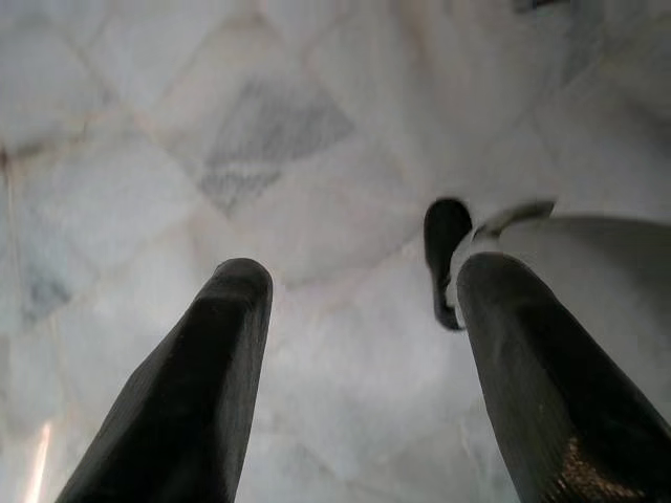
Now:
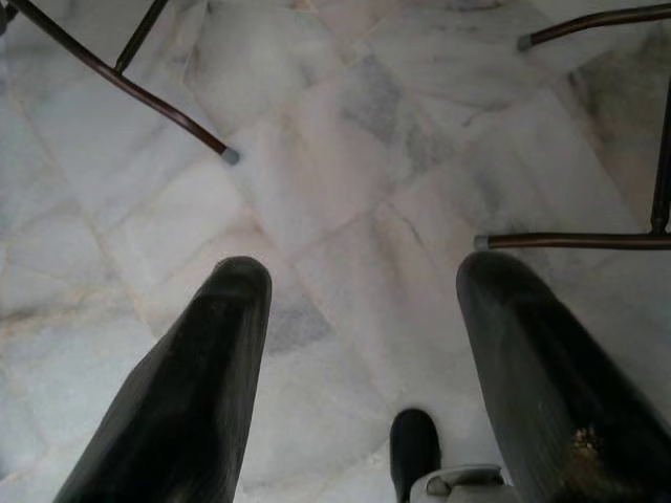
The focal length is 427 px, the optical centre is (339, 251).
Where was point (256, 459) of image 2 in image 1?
[294, 261]
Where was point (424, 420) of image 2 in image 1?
[457, 208]
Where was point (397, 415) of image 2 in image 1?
[430, 207]
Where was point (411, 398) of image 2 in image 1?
[443, 188]
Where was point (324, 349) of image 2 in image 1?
[349, 148]
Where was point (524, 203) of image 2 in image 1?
out of view
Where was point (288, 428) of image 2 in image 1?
[321, 229]
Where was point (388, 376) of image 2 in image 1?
[418, 169]
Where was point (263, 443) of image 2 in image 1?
[299, 246]
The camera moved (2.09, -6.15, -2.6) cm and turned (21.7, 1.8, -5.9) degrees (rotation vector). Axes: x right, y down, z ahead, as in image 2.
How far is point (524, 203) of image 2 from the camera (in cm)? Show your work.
Match in image 1: out of view, so can't triangulate
Depth by eye ≈ 71.6 cm
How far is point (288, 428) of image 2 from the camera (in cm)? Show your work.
Match in image 1: (321, 229)
Lens distortion: small
Without the rotation = (321, 229) rotated by (-21.7, -1.8, 5.9) degrees = (300, 393)
Parallax in y = 393 - 428 = -35 px
Pixels from centre = 393 - 251 = 142 px
Depth = (focal length × move down - pixels from centre × move ahead) / parallax = (427 × (-6.15) - 142 × (-2.6)) / (-35) = (-2626.05 - (-369.2)) / (-35) = -2256.85 / (-35) = 64.5 cm
